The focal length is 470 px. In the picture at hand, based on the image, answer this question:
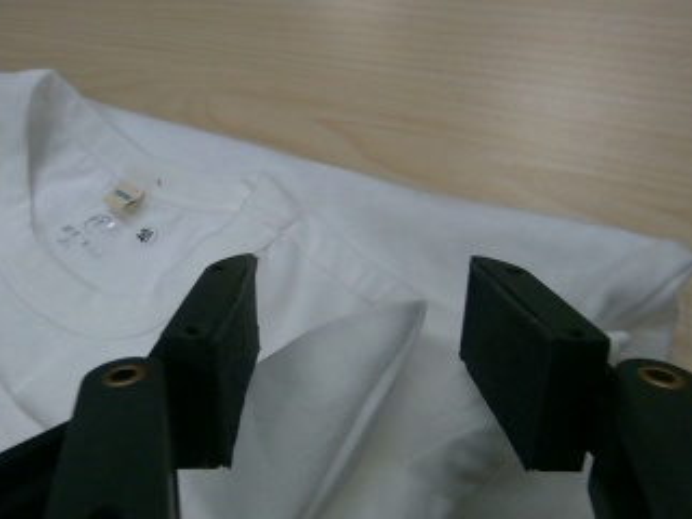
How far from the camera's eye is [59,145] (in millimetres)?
217

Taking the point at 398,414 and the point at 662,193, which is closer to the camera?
the point at 398,414

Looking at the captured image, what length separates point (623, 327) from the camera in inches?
4.49

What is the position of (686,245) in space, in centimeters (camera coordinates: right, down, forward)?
(10.6, -0.4, 15.3)

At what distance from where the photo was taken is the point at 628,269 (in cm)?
11.8

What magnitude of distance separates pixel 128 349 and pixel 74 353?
19 mm

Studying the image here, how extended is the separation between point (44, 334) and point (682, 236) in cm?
21.4

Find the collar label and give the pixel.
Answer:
[124, 195]

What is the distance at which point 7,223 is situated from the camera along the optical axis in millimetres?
188

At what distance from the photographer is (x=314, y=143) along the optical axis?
0.21m

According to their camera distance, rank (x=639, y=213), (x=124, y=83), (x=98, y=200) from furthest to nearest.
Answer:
(x=124, y=83) → (x=98, y=200) → (x=639, y=213)

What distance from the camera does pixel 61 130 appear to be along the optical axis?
221 millimetres

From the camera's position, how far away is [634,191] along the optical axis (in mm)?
169

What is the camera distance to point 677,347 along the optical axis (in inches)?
4.83

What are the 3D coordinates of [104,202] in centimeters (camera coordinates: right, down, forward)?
(-10.4, -2.5, 19.5)

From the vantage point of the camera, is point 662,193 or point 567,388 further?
point 662,193

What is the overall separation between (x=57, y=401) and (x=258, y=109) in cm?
15.9

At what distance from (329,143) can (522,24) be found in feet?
0.42
